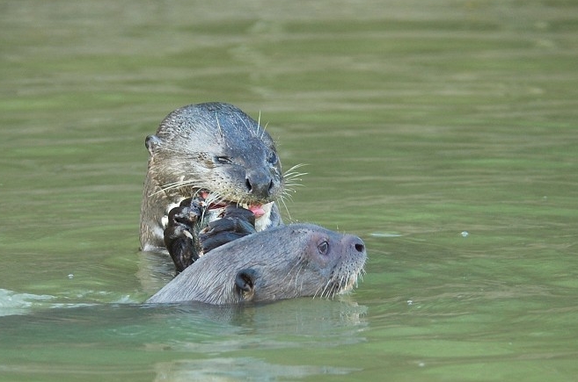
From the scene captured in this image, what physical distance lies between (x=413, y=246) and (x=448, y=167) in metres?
3.22

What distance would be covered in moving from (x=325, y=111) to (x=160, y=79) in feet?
8.56

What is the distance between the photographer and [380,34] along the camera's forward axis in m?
25.2

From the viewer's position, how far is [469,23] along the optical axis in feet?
86.3

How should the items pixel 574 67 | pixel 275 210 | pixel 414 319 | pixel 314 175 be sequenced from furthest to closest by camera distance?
pixel 574 67 > pixel 314 175 > pixel 275 210 > pixel 414 319

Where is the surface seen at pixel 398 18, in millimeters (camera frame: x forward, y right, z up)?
(27068, 1041, 1655)

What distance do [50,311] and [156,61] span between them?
12694mm

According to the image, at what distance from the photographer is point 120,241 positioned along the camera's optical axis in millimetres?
13105

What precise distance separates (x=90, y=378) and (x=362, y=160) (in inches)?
307

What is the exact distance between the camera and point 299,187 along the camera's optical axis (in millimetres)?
14668

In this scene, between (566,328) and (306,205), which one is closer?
(566,328)

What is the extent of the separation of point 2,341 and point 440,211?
480cm

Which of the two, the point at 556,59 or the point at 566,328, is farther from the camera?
the point at 556,59

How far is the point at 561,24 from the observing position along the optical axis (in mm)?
26011

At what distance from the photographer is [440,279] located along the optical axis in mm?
10820

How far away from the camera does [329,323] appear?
31.5 ft

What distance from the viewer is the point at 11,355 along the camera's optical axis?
8.72 m

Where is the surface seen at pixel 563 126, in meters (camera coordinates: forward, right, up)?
(17.42, 1.69, 0.40)

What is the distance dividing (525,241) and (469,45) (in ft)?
38.8

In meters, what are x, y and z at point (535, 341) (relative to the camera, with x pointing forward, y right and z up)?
(8.87, 0.77, -0.47)

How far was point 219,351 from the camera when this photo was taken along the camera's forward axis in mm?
8743

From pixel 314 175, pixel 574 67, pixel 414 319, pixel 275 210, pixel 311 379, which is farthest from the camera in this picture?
pixel 574 67

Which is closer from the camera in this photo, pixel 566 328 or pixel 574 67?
pixel 566 328
